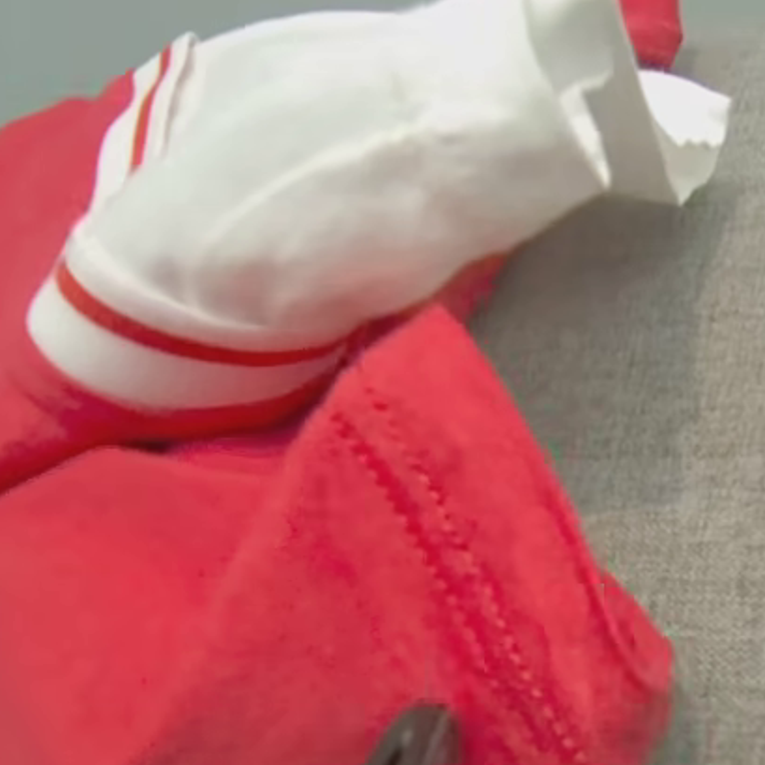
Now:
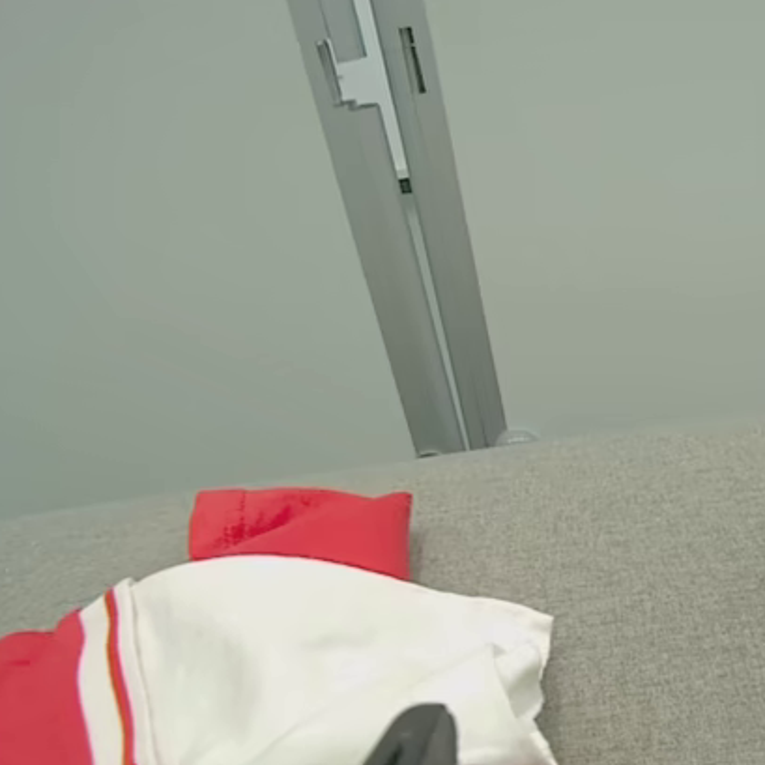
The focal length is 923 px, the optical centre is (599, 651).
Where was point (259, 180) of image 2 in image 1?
out of view
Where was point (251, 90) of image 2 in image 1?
out of view
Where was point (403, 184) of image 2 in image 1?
out of view
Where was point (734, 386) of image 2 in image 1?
out of view
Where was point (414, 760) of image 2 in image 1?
on the gripper
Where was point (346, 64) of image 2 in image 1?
out of view
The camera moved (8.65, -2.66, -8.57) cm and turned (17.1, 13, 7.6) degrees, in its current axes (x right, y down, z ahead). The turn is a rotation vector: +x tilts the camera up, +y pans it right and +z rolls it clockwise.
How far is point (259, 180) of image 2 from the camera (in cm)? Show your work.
In image 1: out of view, so can't triangulate
Depth by eye ≈ 59.1 cm
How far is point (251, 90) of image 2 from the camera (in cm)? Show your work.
In image 1: out of view, so can't triangulate
Depth by eye ≈ 56.0 cm
